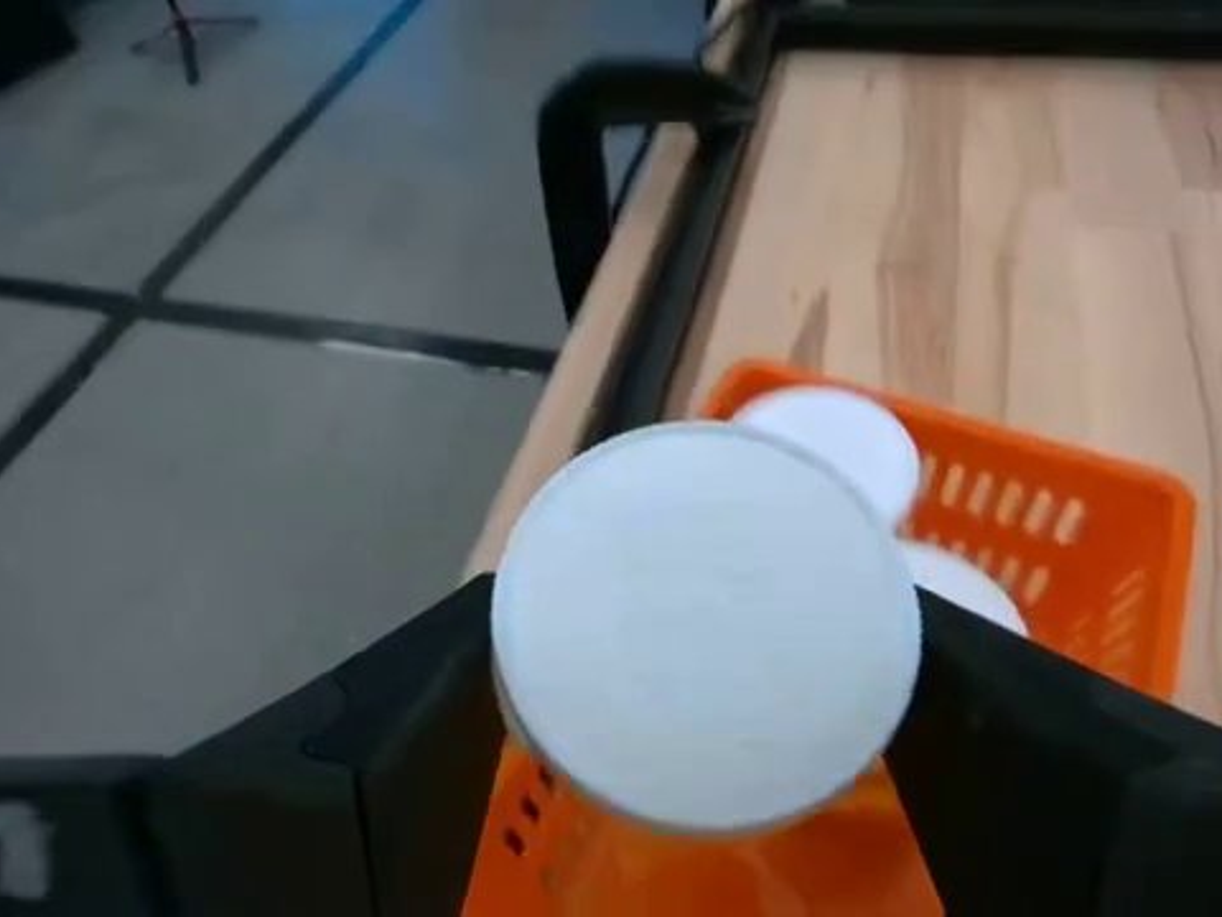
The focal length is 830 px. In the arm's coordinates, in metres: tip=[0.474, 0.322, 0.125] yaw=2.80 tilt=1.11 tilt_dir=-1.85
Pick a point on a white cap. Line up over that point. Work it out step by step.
White cap: pixel (706, 625)
Where the gripper would land: (693, 610)
Error right in the picture ≈ 0.002 m
Error up in the picture ≈ -0.016 m
Picture right, in the arm's axes = (cos(yaw), sin(yaw)) = (cos(2.80), sin(2.80)) = (-0.942, 0.335)
Picture up, in the arm's axes = (-sin(yaw), cos(yaw)) = (-0.335, -0.942)
Move = error right × picture right + error up × picture up = 0.002 × (-0.942, 0.335) + (-0.016) × (-0.335, -0.942) = (0.003, 0.016) m
Target = tip + move = (0.474, 0.322) + (0.003, 0.016) = (0.477, 0.338) m
Length of the move = √(0.003² + 0.016²) = 0.016 m
Lined up already (within 0.02 m)? 0.016 < 0.02, so yes
